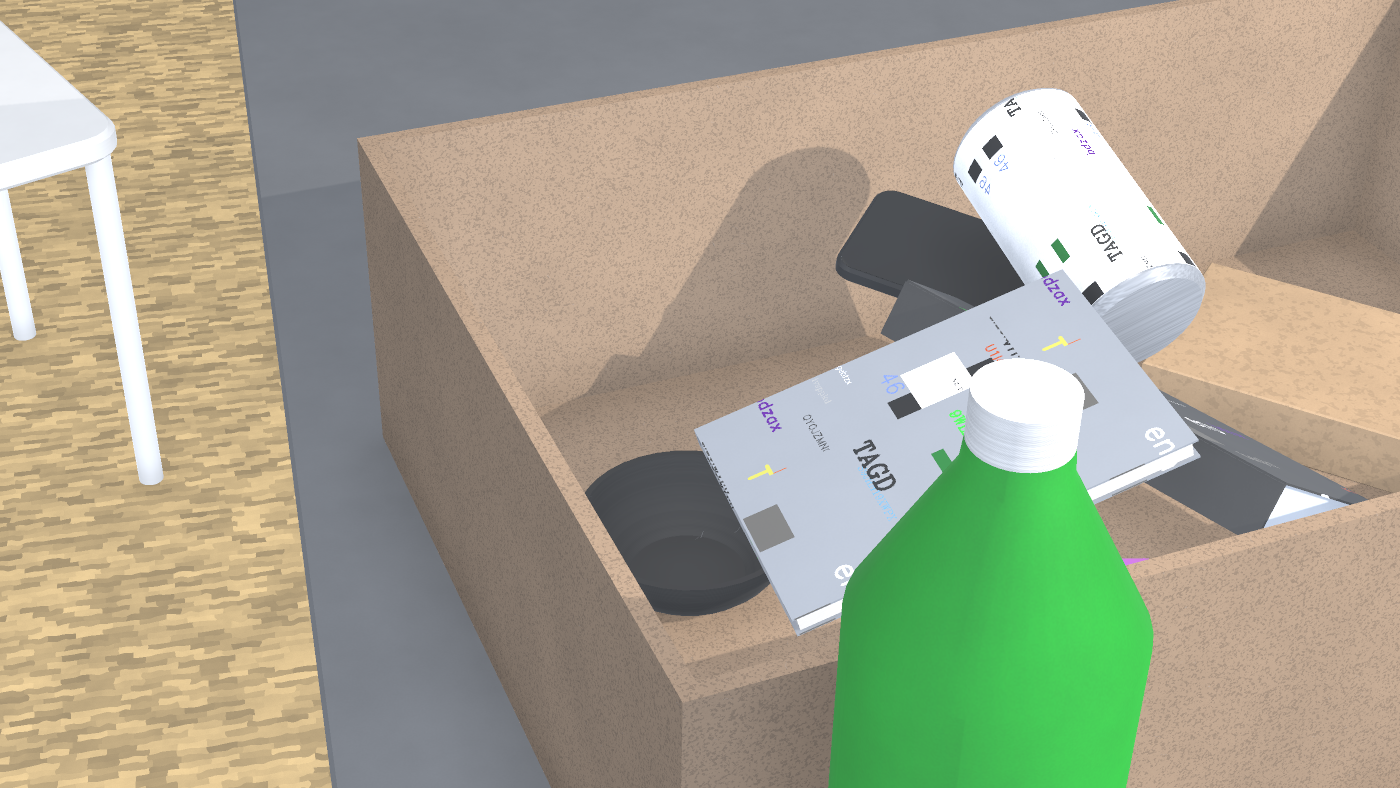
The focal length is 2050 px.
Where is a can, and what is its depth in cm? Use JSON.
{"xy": [1077, 216], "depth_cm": 89.3}
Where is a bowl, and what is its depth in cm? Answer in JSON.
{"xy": [678, 533], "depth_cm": 97.0}
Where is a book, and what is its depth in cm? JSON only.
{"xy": [907, 426], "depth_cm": 83.9}
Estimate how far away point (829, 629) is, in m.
0.923
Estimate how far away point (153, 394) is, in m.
2.570
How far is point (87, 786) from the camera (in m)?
2.021
